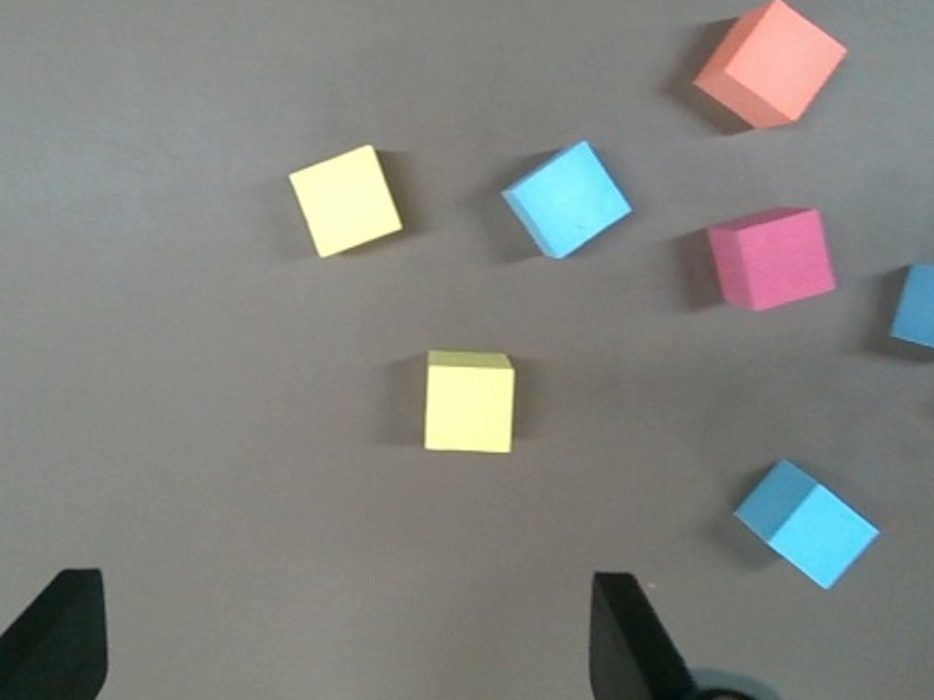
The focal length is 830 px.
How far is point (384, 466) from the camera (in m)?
0.666
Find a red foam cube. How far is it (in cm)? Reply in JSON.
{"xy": [773, 62], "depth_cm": 56.7}
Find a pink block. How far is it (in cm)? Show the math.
Position in the image: (773, 261)
Edges: (761, 212), (784, 303)
Span in the image = sqrt((784 - 761)**2 + (303 - 212)**2) = 94 px
Physical span ~ 6.8 cm
Depth = focal length * physical span / span in the image = 830 * 6.8 / 94 = 60.0 cm
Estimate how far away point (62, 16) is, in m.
0.623
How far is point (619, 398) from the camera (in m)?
0.659
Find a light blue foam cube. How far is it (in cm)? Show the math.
Position in the image: (811, 528)
Edges: (782, 553), (831, 494)
Span in the image = sqrt((831 - 782)**2 + (553 - 494)**2) = 77 px
Physical span ~ 5.6 cm
Depth = focal length * physical span / span in the image = 830 * 5.6 / 77 = 60.4 cm
